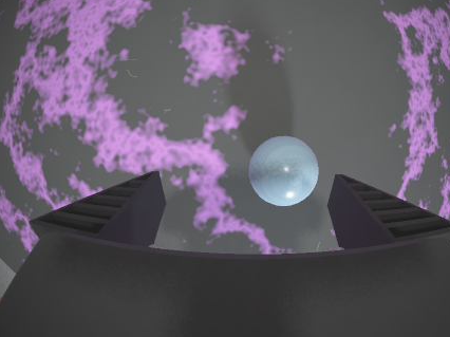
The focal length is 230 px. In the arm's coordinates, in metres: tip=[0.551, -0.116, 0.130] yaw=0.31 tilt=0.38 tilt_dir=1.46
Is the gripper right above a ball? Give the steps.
Ball: at (283, 170)
Where the gripper would land: (227, 155)
Gap right in the picture ≈ 0.035 m
Gap up in the picture ≈ -0.004 m
Picture right, in the arm's axes = (cos(yaw), sin(yaw)) = (cos(0.31), sin(0.31)) = (0.952, 0.305)
Picture up, in the arm's axes = (-sin(yaw), cos(yaw)) = (-0.305, 0.952)
Move = gap right · picture right + gap up · picture up = 0.035 · (0.952, 0.305) + (-0.004) · (-0.305, 0.952) = (0.035, 0.007) m
New position = tip + move = (0.551, -0.116) + (0.035, 0.007) = (0.586, -0.109) m
Length of the move = √(0.035² + 0.007²) = 0.036 m
Lined up (within 0.02 m)? 0.036 ≥ 0.02, so no
